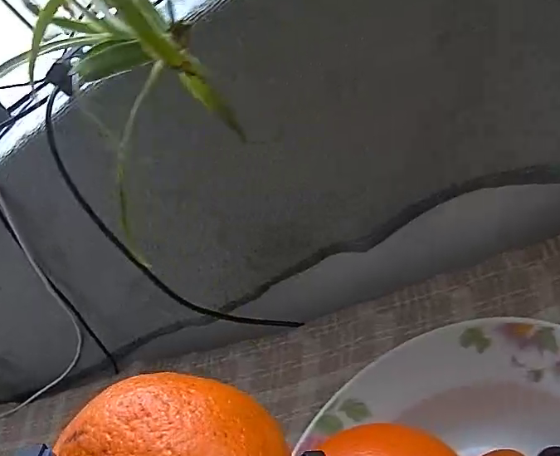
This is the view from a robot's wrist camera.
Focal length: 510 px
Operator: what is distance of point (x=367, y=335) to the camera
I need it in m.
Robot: Roughly 0.296 m from the viewpoint.
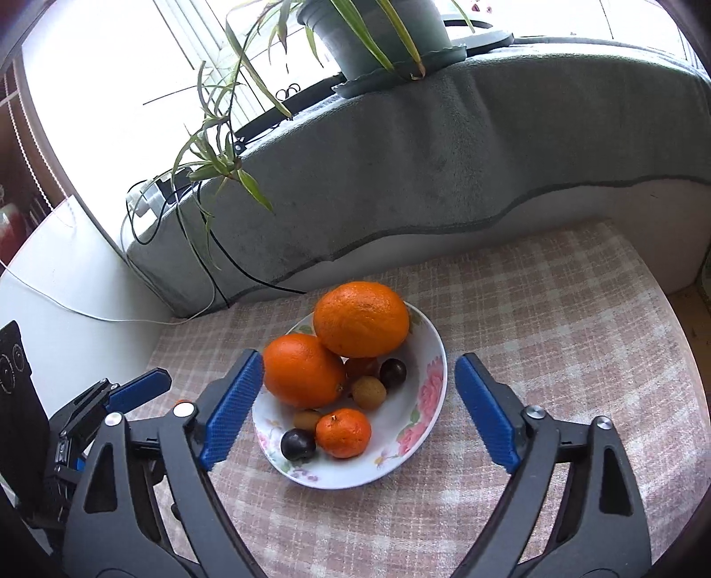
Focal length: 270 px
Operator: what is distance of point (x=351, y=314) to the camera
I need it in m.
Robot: Roughly 0.184 m from the viewpoint.
